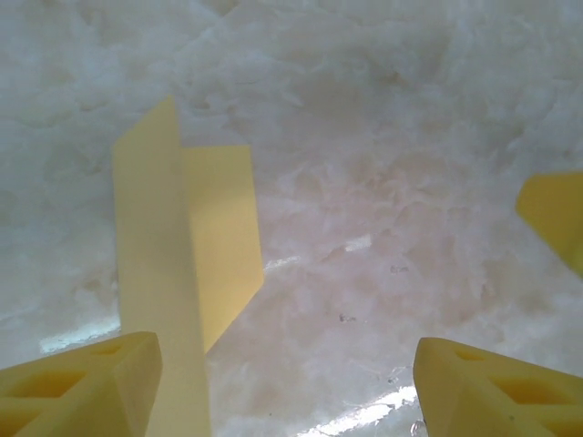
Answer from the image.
Is the spot at (436,144) more remote from the camera than the spot at (233,289)?
Answer: yes
Is the spot at (83,165) more remote from the camera than the spot at (487,266)?
Answer: no
Is the spot at (512,149) more remote from the camera than the spot at (391,419)?
Answer: yes
Checking: how far is the spot at (433,331) from my camera right now?
Answer: 26.4 centimeters
Please determine how far apart the spot at (233,289) and the spot at (487,266) are.
Answer: 19.7 centimeters
Between the spot at (512,149) and the spot at (433,331), what's the distance?
Answer: 16.6 centimeters
